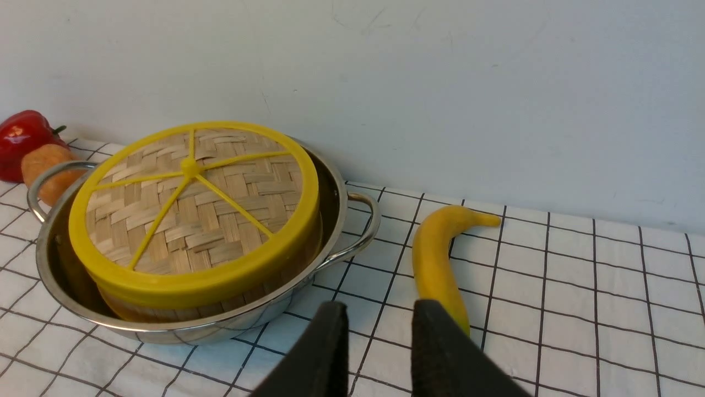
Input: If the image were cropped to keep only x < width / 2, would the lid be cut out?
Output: no
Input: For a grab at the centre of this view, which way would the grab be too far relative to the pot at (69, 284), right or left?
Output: right
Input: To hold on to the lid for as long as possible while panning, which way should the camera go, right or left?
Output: left
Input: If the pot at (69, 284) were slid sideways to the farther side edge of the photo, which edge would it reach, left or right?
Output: right
